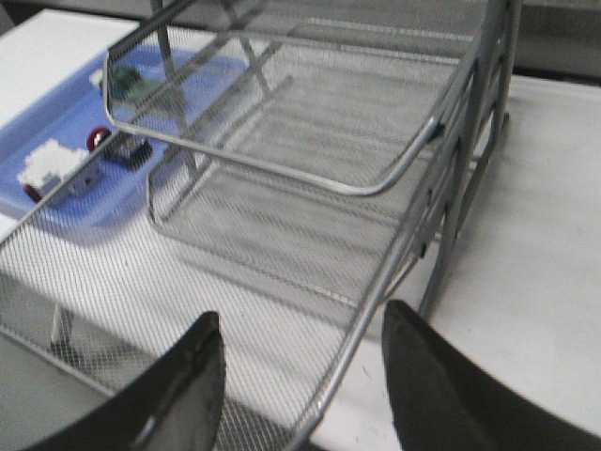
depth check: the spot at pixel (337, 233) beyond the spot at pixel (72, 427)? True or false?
true

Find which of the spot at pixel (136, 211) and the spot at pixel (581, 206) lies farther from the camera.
the spot at pixel (136, 211)

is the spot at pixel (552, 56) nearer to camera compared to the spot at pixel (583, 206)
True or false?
false

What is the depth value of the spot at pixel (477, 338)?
367 millimetres

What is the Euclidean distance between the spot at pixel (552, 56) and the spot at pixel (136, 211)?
504 millimetres

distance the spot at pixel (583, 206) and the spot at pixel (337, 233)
228 millimetres

